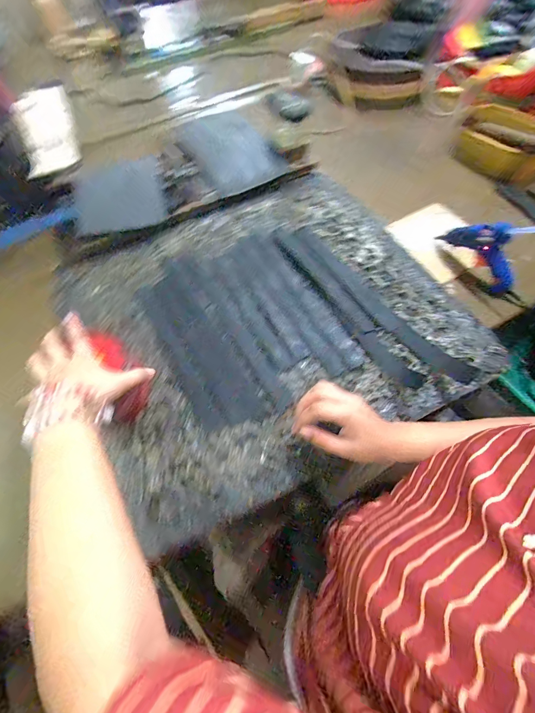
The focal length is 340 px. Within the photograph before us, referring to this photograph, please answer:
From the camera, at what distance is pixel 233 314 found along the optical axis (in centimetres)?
52.8

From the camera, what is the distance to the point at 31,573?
23.3 centimetres

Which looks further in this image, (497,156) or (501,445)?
(497,156)

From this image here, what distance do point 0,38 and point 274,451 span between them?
1363mm

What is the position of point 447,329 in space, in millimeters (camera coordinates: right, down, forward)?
(266, -40, 497)

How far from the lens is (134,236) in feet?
1.989

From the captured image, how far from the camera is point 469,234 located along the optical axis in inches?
20.38

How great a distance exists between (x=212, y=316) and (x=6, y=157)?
1.548ft

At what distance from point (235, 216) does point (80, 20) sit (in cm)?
127.2

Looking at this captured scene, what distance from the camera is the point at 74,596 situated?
22.8cm

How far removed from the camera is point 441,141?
75.3cm

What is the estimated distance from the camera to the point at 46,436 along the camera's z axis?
0.277 metres

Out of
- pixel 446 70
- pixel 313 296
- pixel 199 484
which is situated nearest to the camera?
pixel 199 484

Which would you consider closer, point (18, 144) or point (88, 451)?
point (88, 451)

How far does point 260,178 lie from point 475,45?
0.795 m

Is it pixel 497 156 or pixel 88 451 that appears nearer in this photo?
pixel 88 451

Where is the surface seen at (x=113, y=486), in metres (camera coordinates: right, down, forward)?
(-0.131, 0.110, 0.284)

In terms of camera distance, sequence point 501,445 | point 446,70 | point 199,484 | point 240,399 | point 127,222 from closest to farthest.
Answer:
point 501,445 < point 199,484 < point 240,399 < point 127,222 < point 446,70

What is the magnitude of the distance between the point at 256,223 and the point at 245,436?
1.331 feet

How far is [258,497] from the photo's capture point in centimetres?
39.9

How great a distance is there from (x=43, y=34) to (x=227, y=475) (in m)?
1.381

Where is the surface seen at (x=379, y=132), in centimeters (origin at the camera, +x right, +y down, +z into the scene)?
(26.9, -54.1, 80.9)

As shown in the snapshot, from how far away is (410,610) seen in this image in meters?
0.204
